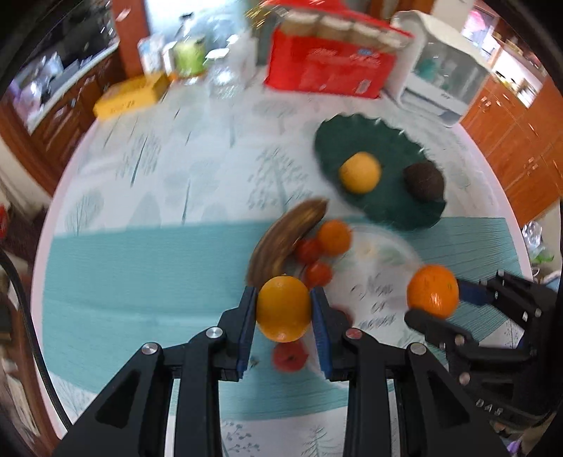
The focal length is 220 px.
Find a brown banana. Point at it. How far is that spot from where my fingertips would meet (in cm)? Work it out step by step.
Where the fingertips would meet: at (279, 294), depth ≈ 13.1 cm
Brown banana: at (276, 245), depth ≈ 21.2 cm
Ahead = object depth − fingertip depth = 21.2 − 13.1 = 8.1 cm
Right of the fingertips ≈ -0.3 cm
Down from the fingertips ≈ -2.8 cm
Total distance = √(ahead² + right² + down²) = √(8.1² + (-0.3)² + (-2.8)²) = 8.6 cm
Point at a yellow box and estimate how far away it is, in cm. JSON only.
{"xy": [143, 91], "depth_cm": 31.8}
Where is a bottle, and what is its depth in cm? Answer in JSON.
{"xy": [186, 72], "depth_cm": 37.1}
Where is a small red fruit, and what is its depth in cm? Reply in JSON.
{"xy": [288, 356], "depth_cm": 17.7}
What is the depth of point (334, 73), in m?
0.347
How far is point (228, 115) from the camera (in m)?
0.341
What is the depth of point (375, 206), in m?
0.272
